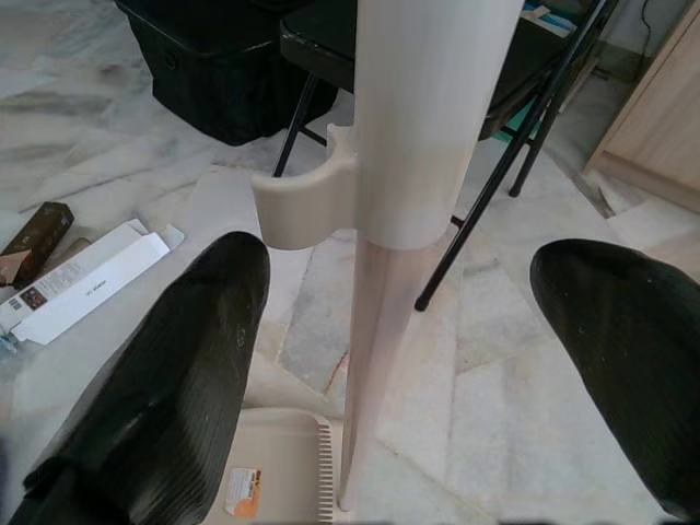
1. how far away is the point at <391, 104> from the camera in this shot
83 millimeters
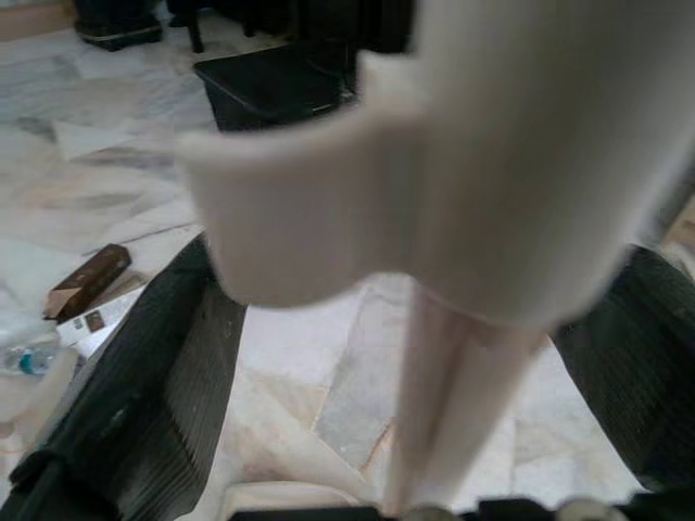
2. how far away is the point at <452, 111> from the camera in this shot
50 millimeters
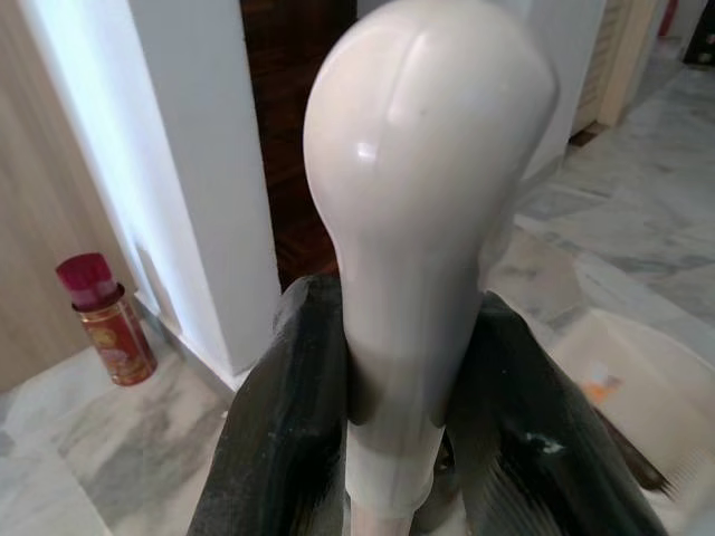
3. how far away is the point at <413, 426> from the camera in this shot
82 millimeters
